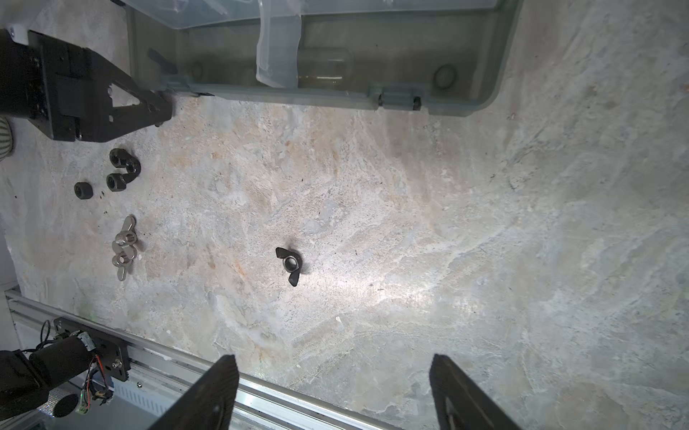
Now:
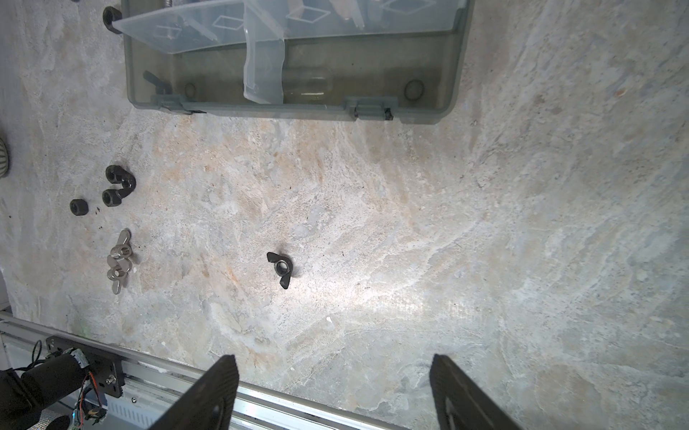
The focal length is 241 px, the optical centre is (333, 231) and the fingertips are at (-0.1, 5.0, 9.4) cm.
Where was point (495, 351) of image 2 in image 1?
[516, 363]
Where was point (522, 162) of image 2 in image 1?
[564, 163]
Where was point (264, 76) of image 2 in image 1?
[278, 56]
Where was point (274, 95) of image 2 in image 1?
[289, 78]
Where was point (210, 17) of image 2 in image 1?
out of view
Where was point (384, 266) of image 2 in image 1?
[400, 268]
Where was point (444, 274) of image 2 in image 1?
[465, 280]
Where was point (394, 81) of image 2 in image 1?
[423, 66]
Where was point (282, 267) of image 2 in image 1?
[291, 263]
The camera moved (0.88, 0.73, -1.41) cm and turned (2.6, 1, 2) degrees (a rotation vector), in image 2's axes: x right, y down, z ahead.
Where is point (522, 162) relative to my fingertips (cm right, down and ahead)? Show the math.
Match in image 1: (564, 163)
Lens distortion: small
Without the rotation = (564, 163) rotated by (-2.6, -1, -2) degrees = (551, 168)
Disparity in x = 551 - 522 = 29 px
Pixels from centre = 551 - 333 = 218 px
Depth = (focal length * move right - pixels from centre * move ahead) / disparity = (241 * 0.88 - 218 * (-1.41)) / 29 = (212.08 - (-307.38)) / 29 = 519.46 / 29 = 17.9 cm
Right of the camera: about 14.1 cm
Down from the camera: about -4.8 cm
Offset = (right, down, depth) - fingertips = (14.1, -4.8, 17.9) - (-0.1, 5.0, 9.4) = (14.2, -9.8, 8.5) cm
Between the fingers? no
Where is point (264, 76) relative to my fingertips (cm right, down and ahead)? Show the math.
Match in image 1: (278, 56)
Lens distortion: small
Without the rotation = (278, 56) rotated by (-2.6, -1, -2) degrees = (270, 73)
Disparity in x = 270 - 264 = 6 px, too small to triangulate
Depth: about 20.0 cm
Right of the camera: about -5.7 cm
Down from the camera: about -12.1 cm
Offset = (right, down, depth) - fingertips = (-5.7, -12.1, 20.0) - (-0.1, 5.0, 9.4) = (-5.6, -17.1, 10.6) cm
Between the fingers? no
